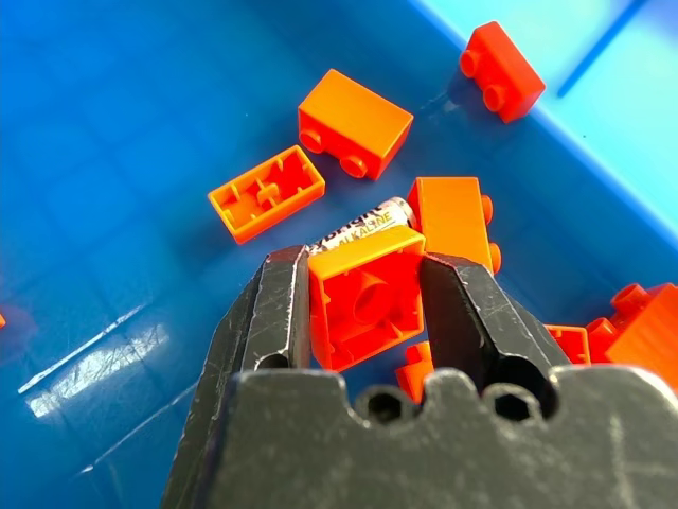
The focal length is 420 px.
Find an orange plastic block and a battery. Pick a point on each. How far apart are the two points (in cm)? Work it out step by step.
Orange plastic block: at (350, 122), depth ≈ 14.6 cm
Battery: at (394, 212), depth ≈ 13.2 cm
Offset across the image ≈ 3.6 cm
Depth offset = 14.6 − 13.2 = 1.4 cm
Total distance = √(offset across the image² + depth offset²) = √(3.6² + 1.4²) = 3.9 cm
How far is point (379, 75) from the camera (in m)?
0.18
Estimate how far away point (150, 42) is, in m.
0.18
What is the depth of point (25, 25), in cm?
18.4
